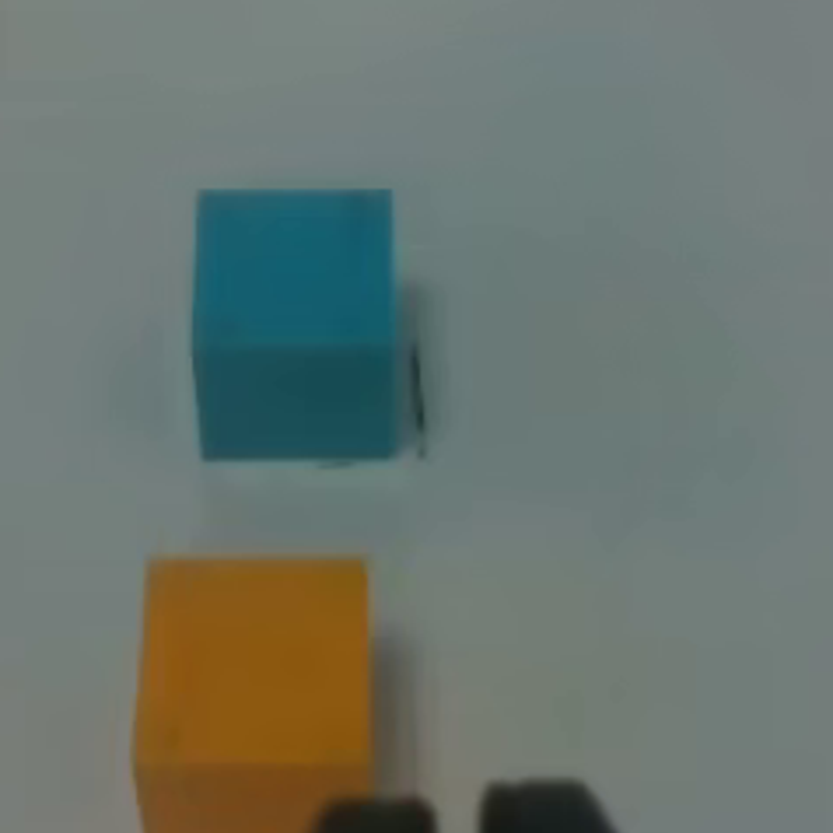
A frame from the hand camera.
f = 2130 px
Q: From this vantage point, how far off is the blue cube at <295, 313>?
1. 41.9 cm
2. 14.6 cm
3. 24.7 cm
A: 1. 41.9 cm
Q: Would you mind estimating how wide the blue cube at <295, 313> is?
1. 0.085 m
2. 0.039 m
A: 2. 0.039 m
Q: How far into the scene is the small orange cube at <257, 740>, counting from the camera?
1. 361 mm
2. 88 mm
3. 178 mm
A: 1. 361 mm
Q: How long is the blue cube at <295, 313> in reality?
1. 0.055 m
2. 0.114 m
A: 1. 0.055 m
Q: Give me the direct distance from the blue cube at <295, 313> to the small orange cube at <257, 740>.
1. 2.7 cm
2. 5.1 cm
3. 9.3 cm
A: 3. 9.3 cm
